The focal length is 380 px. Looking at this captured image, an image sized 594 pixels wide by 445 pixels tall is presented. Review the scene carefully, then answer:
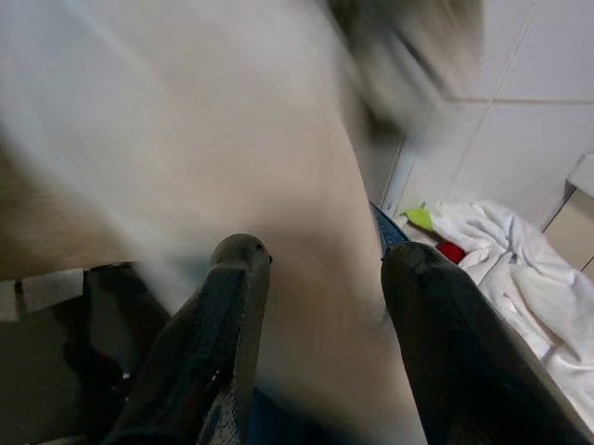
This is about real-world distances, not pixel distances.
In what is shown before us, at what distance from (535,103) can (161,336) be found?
37.7 centimetres

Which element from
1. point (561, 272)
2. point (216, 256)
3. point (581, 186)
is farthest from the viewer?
point (581, 186)

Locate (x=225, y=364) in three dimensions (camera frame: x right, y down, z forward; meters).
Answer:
(-0.011, 0.023, 0.059)

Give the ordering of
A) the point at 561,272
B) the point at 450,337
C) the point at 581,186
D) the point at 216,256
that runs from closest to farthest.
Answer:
the point at 450,337 < the point at 216,256 < the point at 561,272 < the point at 581,186

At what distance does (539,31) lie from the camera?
0.949 ft

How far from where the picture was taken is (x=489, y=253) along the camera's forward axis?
32.8cm

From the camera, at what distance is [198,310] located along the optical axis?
0.065 m

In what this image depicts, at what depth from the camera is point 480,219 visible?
0.346 m

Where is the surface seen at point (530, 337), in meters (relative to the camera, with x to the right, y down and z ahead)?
(0.164, 0.085, 0.263)

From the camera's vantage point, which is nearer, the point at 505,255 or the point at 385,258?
the point at 385,258

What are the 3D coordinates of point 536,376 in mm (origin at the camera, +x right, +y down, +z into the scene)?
(36, 24, 56)

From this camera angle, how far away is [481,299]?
7.1 centimetres

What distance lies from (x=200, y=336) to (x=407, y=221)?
0.324m

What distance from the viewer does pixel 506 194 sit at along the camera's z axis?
39.7 centimetres

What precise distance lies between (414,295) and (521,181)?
38.3 cm

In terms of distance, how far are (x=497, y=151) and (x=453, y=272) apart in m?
0.329

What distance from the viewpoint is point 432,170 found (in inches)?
13.71

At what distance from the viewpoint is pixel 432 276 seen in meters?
0.074

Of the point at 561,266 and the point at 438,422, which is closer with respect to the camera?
the point at 438,422

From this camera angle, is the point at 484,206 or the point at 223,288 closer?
the point at 223,288

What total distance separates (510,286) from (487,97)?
156 millimetres

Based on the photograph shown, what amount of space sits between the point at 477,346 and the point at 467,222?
0.312 metres

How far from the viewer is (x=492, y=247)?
33.3cm
